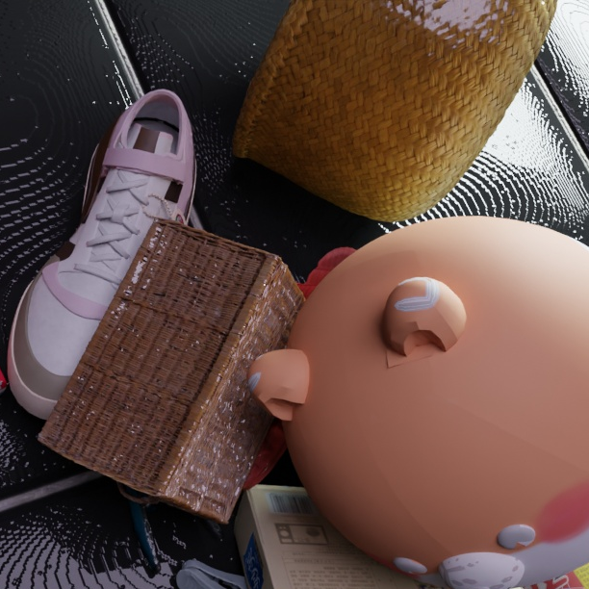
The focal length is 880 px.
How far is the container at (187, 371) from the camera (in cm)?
65.4
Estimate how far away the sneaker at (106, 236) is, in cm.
70.0
